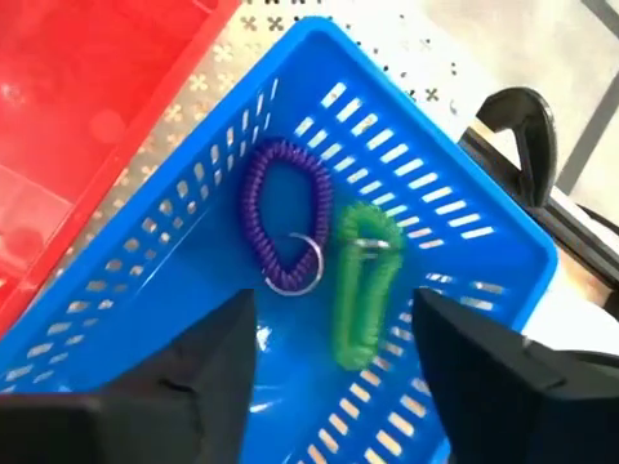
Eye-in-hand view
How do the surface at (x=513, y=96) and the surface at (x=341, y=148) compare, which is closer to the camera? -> the surface at (x=341, y=148)
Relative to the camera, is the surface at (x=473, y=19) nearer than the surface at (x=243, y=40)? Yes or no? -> no
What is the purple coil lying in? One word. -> Basket
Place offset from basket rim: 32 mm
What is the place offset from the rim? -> The place offset from the basket rim is 32 mm.
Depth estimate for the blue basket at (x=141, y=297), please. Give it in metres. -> 0.147 m
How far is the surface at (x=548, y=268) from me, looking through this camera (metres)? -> 0.134 m
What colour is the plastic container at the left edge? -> Bright red
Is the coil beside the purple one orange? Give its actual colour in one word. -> Green
